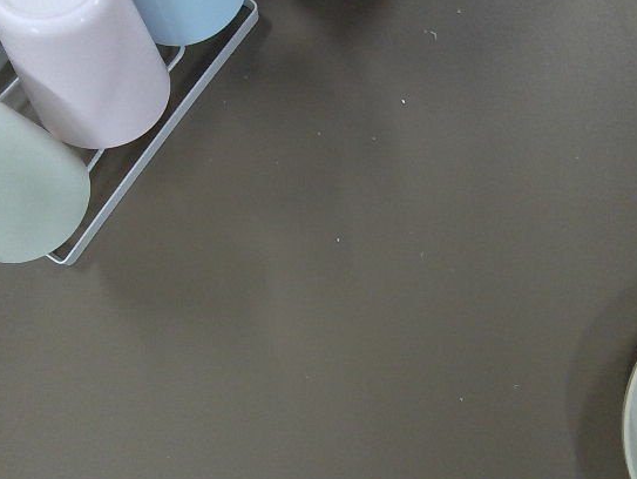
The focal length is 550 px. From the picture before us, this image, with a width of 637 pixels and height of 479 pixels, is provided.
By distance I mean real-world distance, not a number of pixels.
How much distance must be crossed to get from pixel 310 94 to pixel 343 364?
19.3cm

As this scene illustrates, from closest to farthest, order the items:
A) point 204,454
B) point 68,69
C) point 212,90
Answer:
point 68,69, point 204,454, point 212,90

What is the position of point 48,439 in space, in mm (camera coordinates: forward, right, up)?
(362, -183, -136)

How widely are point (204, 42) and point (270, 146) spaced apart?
0.292ft

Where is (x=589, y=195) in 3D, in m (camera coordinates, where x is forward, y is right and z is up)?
(0.395, 0.194, 0.031)

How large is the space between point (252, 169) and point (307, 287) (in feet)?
0.302

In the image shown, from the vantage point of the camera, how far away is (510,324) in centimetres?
38.3

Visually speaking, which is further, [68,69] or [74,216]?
[74,216]

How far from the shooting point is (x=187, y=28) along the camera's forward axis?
0.301 m

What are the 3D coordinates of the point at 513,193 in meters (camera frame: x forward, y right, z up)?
(0.393, 0.139, 0.033)

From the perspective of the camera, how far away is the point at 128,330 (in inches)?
14.68

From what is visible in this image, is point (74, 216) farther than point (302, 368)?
No

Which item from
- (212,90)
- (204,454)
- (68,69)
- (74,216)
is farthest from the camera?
(212,90)

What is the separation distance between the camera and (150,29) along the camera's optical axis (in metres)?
0.299

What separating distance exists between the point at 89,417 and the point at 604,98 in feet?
1.408

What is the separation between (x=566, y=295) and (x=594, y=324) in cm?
2.8

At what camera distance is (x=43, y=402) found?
36.5cm

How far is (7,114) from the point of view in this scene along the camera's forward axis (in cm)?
24.8

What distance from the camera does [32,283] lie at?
1.228 feet

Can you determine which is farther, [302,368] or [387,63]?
[387,63]

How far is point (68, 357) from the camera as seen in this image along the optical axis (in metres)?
0.369

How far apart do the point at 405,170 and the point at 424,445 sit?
191 millimetres

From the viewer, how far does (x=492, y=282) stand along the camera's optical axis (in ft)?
1.265
